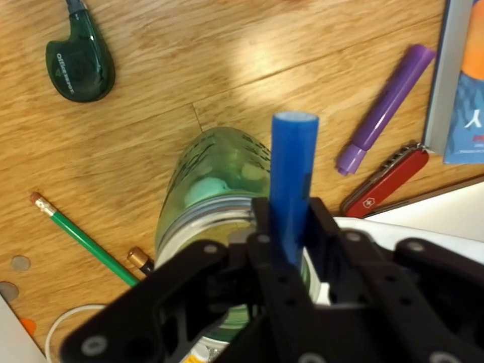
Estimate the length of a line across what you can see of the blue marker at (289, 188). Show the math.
Actual span ≈ 1.6 cm
Endpoints: (270, 186), (309, 191)
Span in pixels = sqrt((309 - 270)^2 + (191 - 186)^2) = 39 px
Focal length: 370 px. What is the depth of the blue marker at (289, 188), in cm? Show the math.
Depth = focal length * actual span / span in pixels = 370 * 1.6 / 39 = 15.2 cm
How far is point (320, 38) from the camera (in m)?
0.302
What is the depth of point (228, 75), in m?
0.312
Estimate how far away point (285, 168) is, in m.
0.146
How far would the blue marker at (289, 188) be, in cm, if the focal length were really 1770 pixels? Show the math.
Depth = focal length * actual span / span in pixels = 1770 * 1.6 / 39 = 72.6 cm
